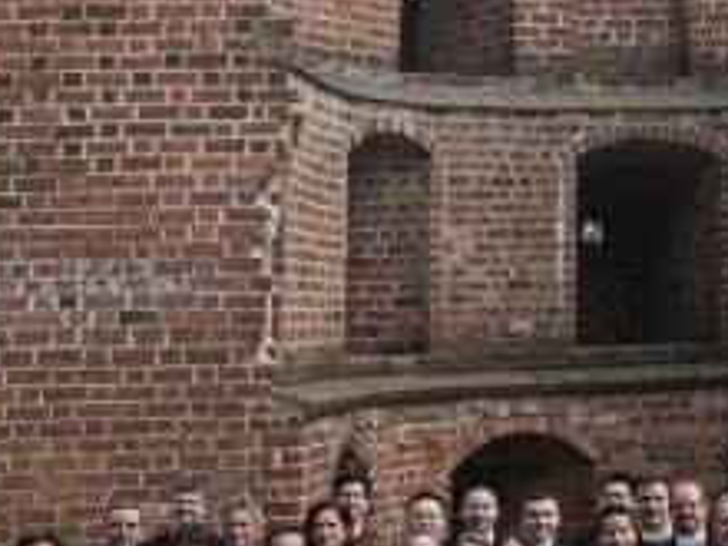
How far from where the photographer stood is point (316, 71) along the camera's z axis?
13799 mm

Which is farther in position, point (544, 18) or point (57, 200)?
point (544, 18)

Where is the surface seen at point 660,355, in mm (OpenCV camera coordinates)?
(2146, 613, 14220)

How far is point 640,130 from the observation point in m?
14.7

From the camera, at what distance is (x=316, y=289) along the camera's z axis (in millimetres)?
13729

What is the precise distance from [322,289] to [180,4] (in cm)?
313

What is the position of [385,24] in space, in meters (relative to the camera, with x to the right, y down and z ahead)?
(0.16, -1.88, 14.99)

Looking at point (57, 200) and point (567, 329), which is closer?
point (57, 200)

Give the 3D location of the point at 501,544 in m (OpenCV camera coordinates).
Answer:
(0.50, 0.98, 7.15)

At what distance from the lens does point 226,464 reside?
11207mm

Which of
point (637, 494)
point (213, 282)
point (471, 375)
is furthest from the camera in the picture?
point (471, 375)

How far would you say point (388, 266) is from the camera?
14.6 metres

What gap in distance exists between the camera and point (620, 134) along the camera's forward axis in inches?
578

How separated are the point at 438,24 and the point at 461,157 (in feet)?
5.37

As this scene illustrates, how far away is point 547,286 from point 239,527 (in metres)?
7.07

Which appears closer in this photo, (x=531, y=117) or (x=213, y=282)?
(x=213, y=282)

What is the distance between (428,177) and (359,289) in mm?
966

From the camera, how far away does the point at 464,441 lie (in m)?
13.5

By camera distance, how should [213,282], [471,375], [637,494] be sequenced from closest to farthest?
[637,494] < [213,282] < [471,375]

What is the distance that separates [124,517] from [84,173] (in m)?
3.50

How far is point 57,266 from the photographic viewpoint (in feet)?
37.2

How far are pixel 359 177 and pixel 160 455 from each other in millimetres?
3947

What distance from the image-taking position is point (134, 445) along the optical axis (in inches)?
444
